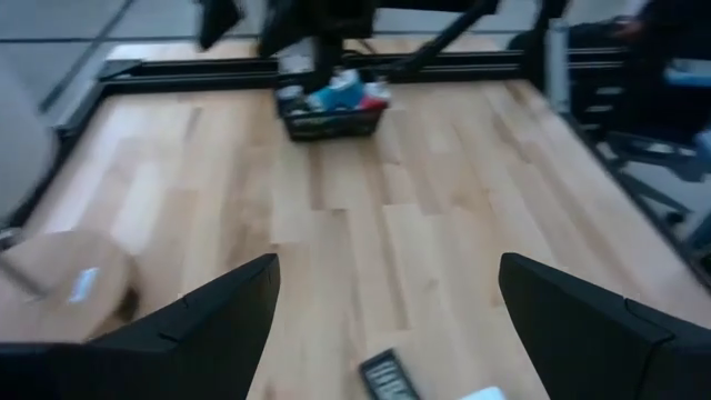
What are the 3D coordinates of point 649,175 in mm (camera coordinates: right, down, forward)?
(1182, -115, 1446)

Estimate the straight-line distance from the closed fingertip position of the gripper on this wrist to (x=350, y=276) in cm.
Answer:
26.4

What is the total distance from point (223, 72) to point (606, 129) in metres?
0.763

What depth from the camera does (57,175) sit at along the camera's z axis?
0.452 m

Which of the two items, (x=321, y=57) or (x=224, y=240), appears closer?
(x=224, y=240)

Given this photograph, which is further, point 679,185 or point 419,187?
point 679,185

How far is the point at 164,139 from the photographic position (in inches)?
19.88

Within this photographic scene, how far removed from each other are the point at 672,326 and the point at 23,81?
306.5cm

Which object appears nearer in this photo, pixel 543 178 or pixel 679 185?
pixel 543 178

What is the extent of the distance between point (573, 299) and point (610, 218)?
0.439 m

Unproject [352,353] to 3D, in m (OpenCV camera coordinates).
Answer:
(-0.005, 0.132, 0.315)

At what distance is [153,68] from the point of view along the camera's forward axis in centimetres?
60.3

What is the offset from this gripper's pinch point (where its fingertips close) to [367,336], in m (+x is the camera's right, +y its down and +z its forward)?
(-0.002, 0.101, 0.217)

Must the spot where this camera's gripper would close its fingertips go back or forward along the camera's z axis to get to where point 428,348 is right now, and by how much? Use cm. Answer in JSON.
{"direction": "forward", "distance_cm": 21.0}

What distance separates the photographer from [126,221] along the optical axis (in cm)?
40.6

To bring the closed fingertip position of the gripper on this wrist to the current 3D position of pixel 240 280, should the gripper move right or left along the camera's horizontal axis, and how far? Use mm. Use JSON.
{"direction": "left", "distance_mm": 38}

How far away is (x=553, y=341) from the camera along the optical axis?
0.269ft

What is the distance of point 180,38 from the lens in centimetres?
259.5

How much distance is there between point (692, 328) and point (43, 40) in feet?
11.688

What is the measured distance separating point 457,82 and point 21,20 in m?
3.622

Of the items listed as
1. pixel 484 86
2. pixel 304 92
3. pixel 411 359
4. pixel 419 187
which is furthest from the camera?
pixel 484 86

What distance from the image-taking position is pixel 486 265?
0.381 m

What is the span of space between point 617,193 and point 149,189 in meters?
0.591

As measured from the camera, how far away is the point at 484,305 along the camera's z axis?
350mm

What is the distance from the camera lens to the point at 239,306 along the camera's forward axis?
7.9 centimetres

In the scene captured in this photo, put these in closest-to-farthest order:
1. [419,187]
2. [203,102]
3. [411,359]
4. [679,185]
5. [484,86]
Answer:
[411,359], [419,187], [203,102], [484,86], [679,185]

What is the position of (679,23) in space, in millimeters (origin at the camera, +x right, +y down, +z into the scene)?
(555, -311, 618)
